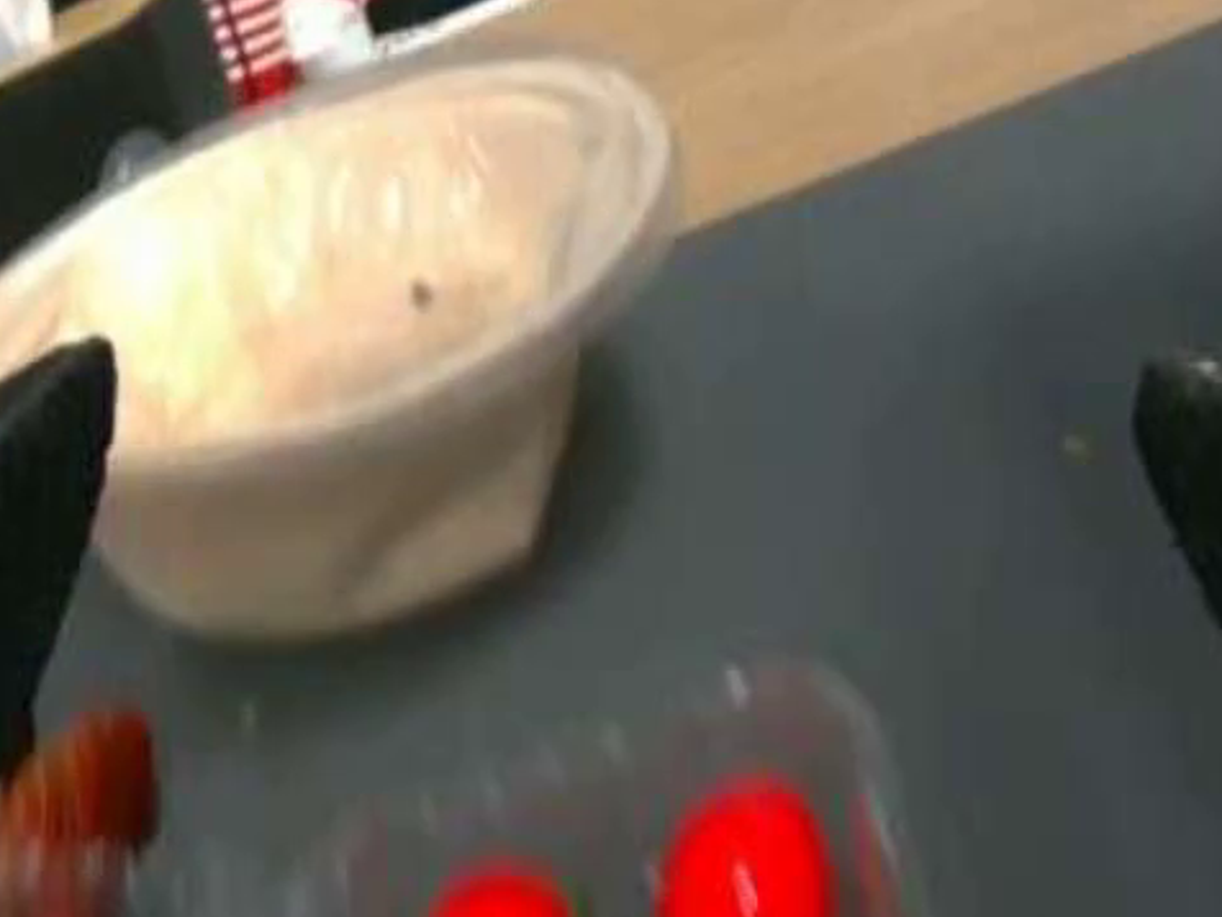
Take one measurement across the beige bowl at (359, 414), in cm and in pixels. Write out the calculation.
Real size ≈ 14.7 cm
Edge pixels: (219, 133), (449, 593)
Apparent size = √((449 - 219)² + (593 - 133)²) = 514 px
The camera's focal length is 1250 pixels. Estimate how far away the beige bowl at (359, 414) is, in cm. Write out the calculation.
Distance = focal length × real size / apparent size = 1250 × 14.7 / 514 = 35.7 cm
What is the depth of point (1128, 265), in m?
0.303
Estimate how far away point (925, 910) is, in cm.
20.7
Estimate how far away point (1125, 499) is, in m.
0.252
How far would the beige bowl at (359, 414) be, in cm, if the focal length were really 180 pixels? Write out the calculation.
Distance = focal length × real size / apparent size = 180 × 14.7 / 514 = 5.1 cm
